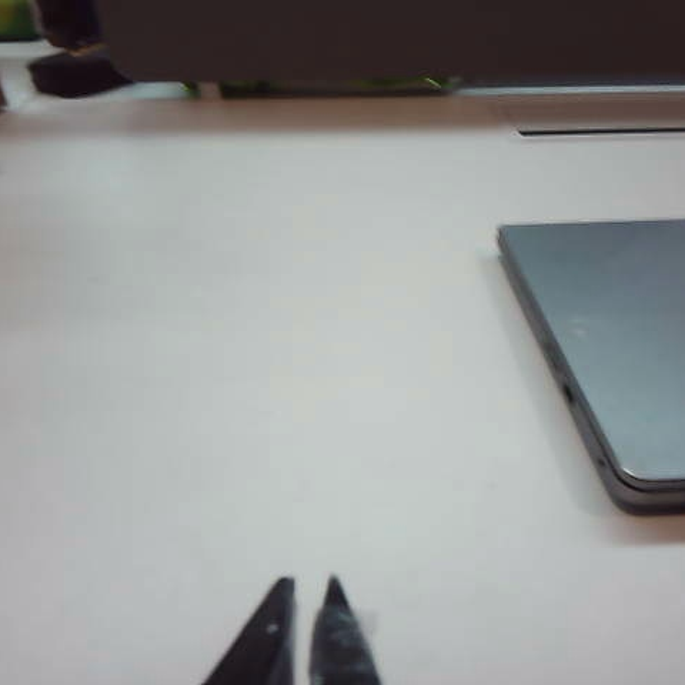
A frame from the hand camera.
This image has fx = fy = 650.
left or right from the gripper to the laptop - Right.
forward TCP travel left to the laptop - 20.9 cm.
